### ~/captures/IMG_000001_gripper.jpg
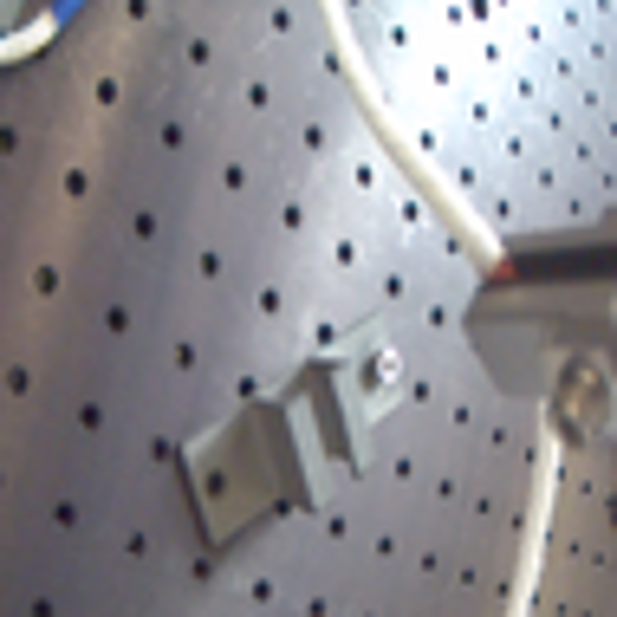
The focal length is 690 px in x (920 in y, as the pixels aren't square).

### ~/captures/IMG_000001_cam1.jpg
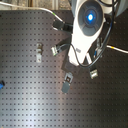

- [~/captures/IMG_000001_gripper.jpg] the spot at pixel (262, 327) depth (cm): 23.6
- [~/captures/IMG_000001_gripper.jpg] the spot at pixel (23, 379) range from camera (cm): 20.5
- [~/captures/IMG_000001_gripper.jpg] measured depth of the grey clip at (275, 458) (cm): 22.7
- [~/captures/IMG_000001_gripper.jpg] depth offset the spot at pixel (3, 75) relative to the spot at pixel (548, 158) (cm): -12.3
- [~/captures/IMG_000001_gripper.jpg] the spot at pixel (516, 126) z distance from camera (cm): 30.2
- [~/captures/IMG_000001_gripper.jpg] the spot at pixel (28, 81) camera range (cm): 19.5
